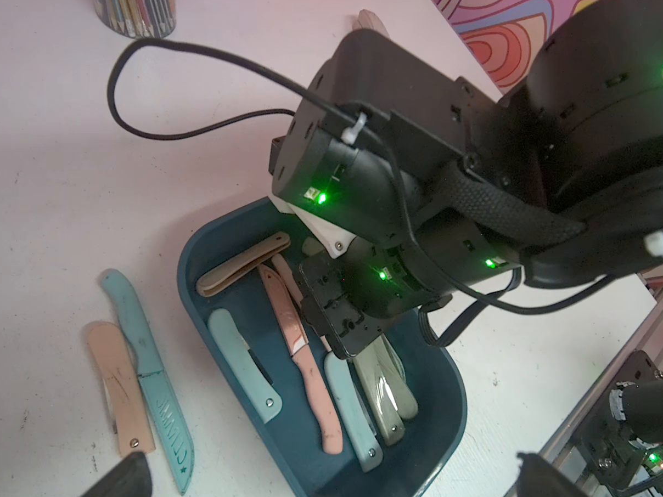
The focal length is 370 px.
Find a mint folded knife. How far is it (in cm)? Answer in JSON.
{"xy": [246, 365], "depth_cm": 29.9}
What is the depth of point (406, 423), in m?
0.33
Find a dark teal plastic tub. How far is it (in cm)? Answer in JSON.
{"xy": [347, 491], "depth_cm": 29.0}
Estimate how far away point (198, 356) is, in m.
0.30
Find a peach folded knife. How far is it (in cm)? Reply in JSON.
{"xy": [246, 263], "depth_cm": 32.7}
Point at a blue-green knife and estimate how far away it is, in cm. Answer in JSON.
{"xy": [142, 352], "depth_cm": 27.9}
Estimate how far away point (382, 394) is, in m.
0.32
